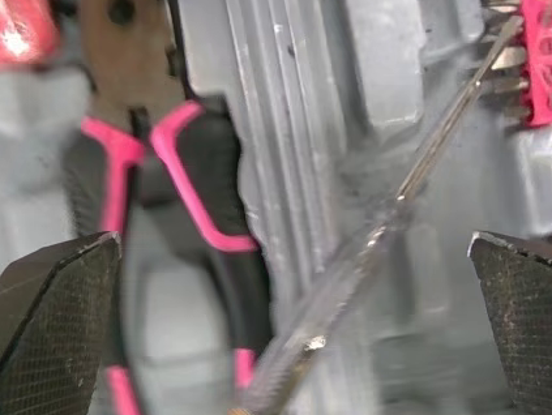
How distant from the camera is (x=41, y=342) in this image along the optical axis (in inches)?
2.56

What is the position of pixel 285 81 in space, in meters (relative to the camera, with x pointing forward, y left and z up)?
(0.137, -0.002, 0.034)

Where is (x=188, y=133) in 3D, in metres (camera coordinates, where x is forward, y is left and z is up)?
(0.138, 0.024, 0.020)

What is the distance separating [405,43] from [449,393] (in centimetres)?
9.7

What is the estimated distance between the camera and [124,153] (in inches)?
5.42

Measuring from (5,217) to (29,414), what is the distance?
97 mm

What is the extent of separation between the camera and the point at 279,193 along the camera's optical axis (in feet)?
0.449

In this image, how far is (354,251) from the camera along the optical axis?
0.141m

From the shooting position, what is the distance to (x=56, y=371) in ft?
0.229

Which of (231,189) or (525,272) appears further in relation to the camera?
(231,189)

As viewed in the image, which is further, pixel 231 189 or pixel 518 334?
pixel 231 189

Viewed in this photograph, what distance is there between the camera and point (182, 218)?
0.149 m

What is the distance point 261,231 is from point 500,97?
7.6 centimetres

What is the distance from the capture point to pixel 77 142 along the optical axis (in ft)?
0.453

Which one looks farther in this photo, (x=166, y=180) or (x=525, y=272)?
(x=166, y=180)

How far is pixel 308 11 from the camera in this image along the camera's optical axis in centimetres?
14.1

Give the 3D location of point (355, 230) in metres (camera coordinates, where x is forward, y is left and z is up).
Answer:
(0.142, -0.022, -0.006)

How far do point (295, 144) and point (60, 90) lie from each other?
0.226ft

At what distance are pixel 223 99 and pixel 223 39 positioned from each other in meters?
0.016

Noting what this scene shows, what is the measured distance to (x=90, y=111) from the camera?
0.140m
